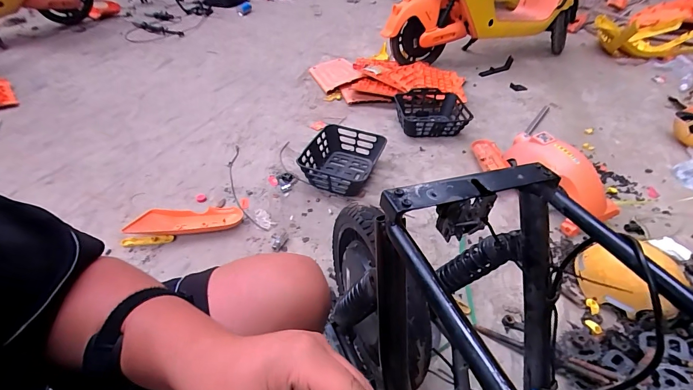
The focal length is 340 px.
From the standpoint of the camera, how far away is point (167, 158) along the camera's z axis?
1420mm

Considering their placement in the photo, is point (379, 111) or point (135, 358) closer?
point (135, 358)

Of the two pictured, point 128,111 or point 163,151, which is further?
point 128,111

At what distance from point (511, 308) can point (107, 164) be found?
155.4 cm

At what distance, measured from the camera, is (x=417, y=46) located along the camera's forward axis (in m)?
2.313

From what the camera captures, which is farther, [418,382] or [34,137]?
[34,137]

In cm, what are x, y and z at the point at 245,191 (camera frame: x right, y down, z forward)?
(-39.6, -1.4, 132.5)

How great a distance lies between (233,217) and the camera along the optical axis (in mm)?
1191

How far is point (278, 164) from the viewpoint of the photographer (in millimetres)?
1474

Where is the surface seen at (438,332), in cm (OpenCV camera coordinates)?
(24.9, 37.5, 92.0)

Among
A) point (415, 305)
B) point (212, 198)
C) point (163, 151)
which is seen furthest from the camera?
point (163, 151)

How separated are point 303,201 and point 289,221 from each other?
0.386 ft

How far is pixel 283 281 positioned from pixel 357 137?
3.896ft

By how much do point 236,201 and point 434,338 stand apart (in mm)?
832

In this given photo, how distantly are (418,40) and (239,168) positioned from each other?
61.18 inches

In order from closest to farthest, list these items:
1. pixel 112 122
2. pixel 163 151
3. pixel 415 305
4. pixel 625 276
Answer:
pixel 415 305 → pixel 625 276 → pixel 163 151 → pixel 112 122

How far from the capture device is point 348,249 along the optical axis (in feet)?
2.617

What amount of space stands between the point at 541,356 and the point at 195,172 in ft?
4.373

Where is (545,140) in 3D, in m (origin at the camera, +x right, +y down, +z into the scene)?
(0.770, -0.209, 1.306)

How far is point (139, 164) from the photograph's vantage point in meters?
1.377

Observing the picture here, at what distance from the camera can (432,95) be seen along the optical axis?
185.6 cm

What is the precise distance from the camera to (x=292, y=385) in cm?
19.3

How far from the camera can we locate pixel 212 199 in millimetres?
1266
